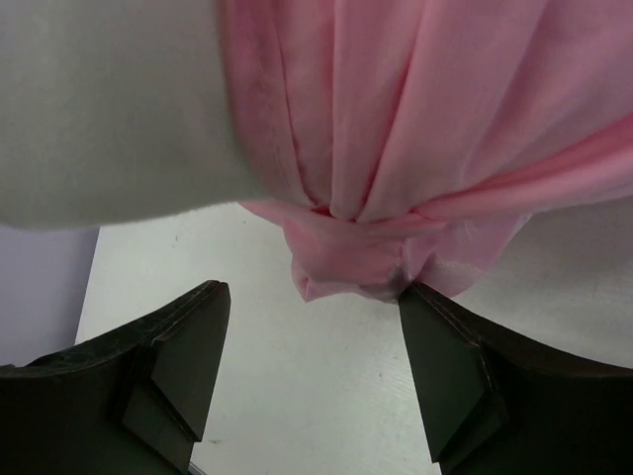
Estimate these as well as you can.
[request] is the surface at (215, 232) further away than 10in from cam
Format: JSON
[reply] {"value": true}
[request] Which is the more distant of the surface at (597, 223) and the point seen at (346, 257)? Format: JSON
[reply] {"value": "surface at (597, 223)"}
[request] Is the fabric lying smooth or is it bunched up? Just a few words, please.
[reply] Bunched up and creased
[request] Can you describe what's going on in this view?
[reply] A gathered piece of pink fabric hangs down into view above a pale surface, with a large, smooth grey-white shape at the upper left. Two black gripper fingers reach in from the bottom corners, spread apart on either side of the view.
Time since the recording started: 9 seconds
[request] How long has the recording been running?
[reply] The recording has been running for 9 seconds.
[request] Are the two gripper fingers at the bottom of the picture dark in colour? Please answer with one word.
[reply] Yes
